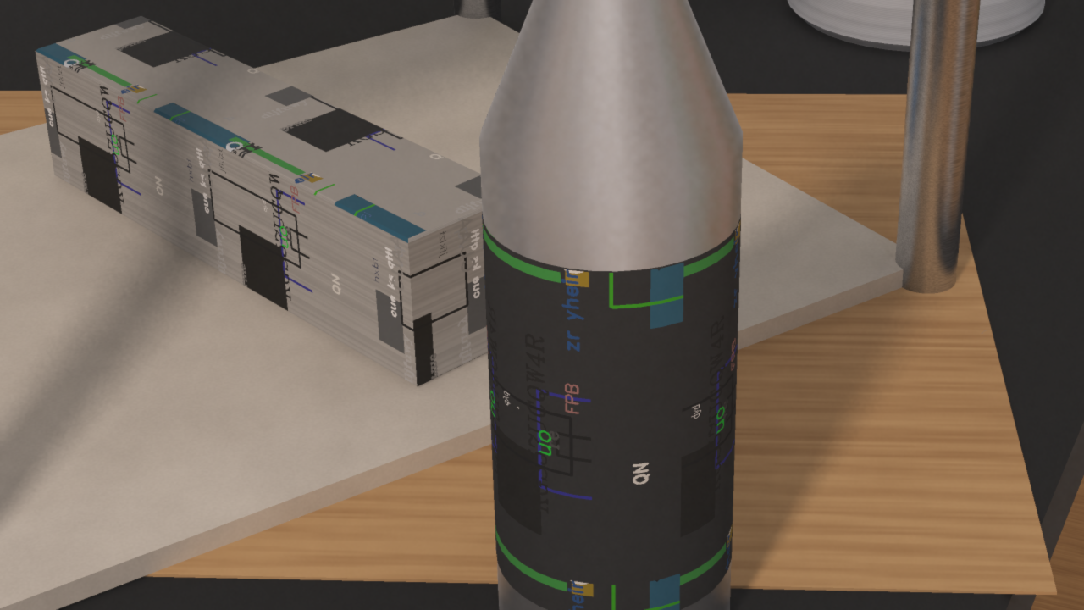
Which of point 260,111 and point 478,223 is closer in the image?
point 478,223

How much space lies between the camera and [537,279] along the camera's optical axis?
0.41m

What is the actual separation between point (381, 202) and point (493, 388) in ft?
0.39

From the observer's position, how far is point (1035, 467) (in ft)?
1.69

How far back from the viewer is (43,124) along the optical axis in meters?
0.69

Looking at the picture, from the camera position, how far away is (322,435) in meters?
0.52

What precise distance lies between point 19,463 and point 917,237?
25.5 cm

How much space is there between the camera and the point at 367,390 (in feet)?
1.78

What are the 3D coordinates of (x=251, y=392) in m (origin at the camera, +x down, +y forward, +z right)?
(0.023, 0.543, -0.077)

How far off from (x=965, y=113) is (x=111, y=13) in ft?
1.22

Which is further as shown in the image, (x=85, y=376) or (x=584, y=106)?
(x=85, y=376)

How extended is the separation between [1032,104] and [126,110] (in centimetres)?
30.8

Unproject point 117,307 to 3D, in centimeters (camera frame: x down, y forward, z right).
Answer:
(0.1, 58.4, -12.1)

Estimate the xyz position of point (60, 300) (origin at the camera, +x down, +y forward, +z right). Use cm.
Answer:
(-0.1, 58.9, -13.8)

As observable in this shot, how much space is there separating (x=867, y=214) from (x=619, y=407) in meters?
0.24

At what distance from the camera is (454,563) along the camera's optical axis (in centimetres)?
48.6

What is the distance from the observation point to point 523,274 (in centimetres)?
40.7

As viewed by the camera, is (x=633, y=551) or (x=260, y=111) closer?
(x=633, y=551)

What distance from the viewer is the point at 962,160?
57.5 cm

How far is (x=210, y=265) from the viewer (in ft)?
1.98

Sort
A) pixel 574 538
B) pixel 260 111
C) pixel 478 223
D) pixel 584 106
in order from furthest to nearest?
pixel 260 111 → pixel 478 223 → pixel 574 538 → pixel 584 106

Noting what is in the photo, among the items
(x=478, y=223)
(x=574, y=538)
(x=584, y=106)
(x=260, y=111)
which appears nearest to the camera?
(x=584, y=106)

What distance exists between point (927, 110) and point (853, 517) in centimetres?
12.8
